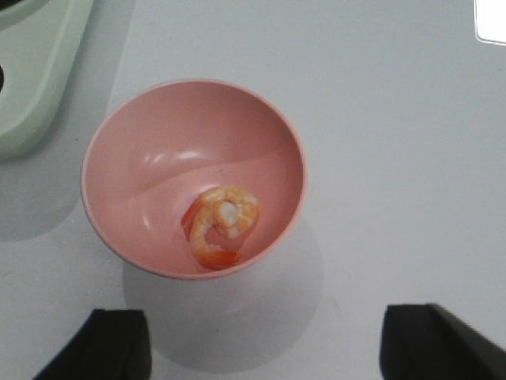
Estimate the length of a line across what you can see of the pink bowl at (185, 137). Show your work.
Real size ≈ 13.4 cm
Opposite edges: (81, 179), (304, 179)
Size in pixels = 304 - 81 = 223 px
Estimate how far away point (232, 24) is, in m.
0.41
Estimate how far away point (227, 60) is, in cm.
39.1
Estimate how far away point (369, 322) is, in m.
0.31
